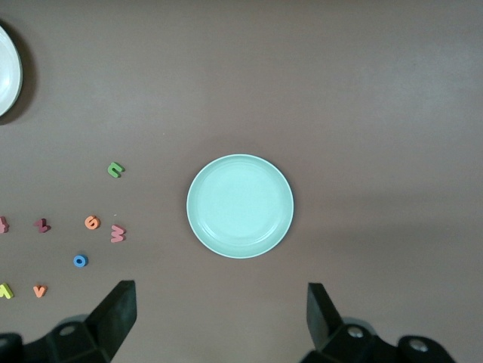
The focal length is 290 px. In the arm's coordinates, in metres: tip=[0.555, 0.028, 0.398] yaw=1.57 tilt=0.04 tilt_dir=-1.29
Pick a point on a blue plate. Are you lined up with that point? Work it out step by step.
Blue plate: at (240, 198)
Where the gripper would land: (244, 187)
Gap right in the image ≈ -0.008 m
Gap up in the image ≈ -0.022 m
Image right, in the arm's axes = (cos(yaw), sin(yaw)) = (cos(1.57), sin(1.57)) = (0.001, 1.000)
Image up, in the arm's axes = (-sin(yaw), cos(yaw)) = (-1.000, 0.001)
Move = gap right × image right + gap up × image up = -0.008 × (0.001, 1.000) + (-0.022) × (-1.000, 0.001) = (0.022, -0.008) m
New position = tip + move = (0.555, 0.028) + (0.022, -0.008) = (0.577, 0.020) m
Length of the move = √(0.022² + (-0.008)²) = 0.023 m
Lined up (within 0.02 m)? 0.023 ≥ 0.02, so no
